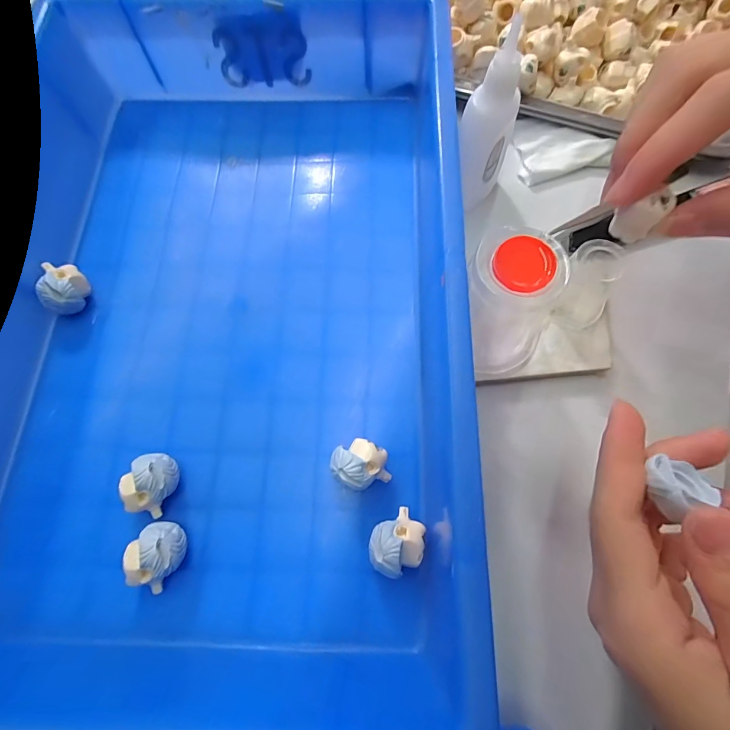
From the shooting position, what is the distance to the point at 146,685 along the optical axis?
142mm

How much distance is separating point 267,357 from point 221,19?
21.2 centimetres

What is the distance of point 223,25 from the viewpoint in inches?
9.35

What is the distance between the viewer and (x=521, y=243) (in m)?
0.162

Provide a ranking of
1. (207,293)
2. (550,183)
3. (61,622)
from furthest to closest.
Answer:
(550,183) > (207,293) > (61,622)

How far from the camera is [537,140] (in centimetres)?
26.2

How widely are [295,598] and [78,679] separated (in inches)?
3.27

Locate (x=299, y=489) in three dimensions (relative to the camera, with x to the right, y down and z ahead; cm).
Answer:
(-3.4, 6.4, 19.6)

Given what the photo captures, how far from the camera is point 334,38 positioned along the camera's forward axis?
0.244 metres

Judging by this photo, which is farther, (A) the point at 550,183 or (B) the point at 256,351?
(A) the point at 550,183

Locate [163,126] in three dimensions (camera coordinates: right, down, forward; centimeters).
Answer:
(-14.6, -17.2, 27.5)

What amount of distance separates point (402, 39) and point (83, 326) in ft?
0.877

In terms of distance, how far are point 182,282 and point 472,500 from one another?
0.206m

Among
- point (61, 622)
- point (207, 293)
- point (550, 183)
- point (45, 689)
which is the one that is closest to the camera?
point (45, 689)

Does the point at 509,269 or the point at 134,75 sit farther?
the point at 134,75

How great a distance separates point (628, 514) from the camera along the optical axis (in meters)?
0.127

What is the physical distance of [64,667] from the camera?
146 millimetres

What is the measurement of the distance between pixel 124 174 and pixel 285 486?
0.788 feet

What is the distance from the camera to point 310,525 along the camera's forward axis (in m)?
0.189

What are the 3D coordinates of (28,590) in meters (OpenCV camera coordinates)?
(-0.154, 0.103, 0.174)

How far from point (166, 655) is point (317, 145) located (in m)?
0.298

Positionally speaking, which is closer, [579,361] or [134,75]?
[579,361]

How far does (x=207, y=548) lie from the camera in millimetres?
189
